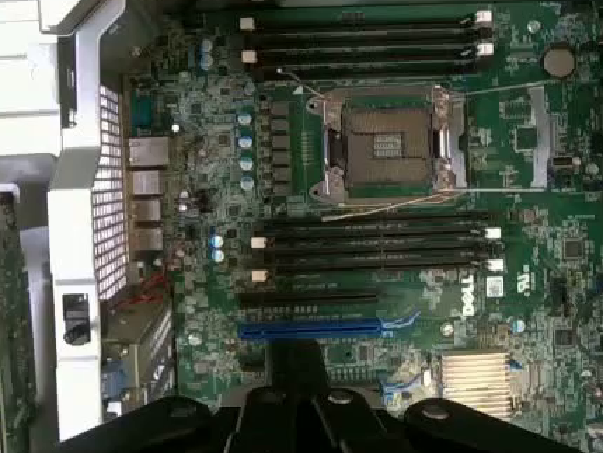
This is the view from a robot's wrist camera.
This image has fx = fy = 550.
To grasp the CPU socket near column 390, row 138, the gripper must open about 8.5 centimeters.
